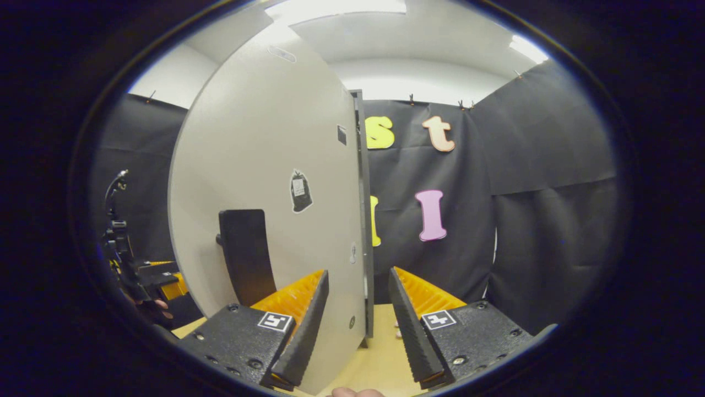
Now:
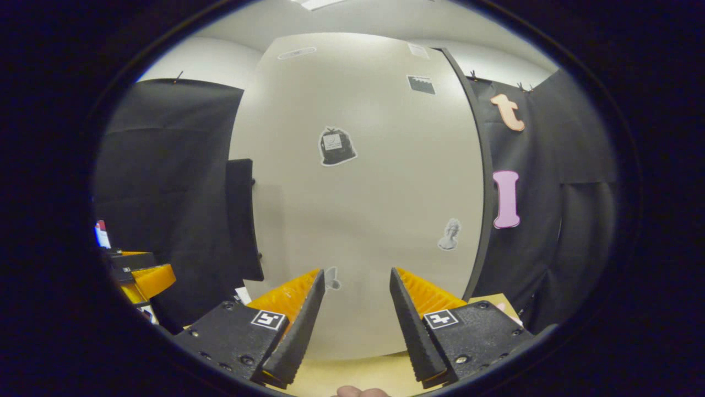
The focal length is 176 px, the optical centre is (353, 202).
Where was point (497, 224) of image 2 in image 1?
[422, 237]
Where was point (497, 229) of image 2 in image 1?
[423, 241]
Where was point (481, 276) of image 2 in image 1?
hidden
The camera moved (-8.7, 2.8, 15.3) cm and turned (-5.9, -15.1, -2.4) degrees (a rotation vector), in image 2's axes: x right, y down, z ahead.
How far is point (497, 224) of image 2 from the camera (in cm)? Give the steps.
Match in image 1: (422, 237)
Lens distortion: too large to triangulate
Depth by eye ~ 60.0 cm
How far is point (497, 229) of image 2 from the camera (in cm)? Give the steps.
Match in image 1: (423, 241)
Lens distortion: too large to triangulate
Depth by eye ~ 59.8 cm
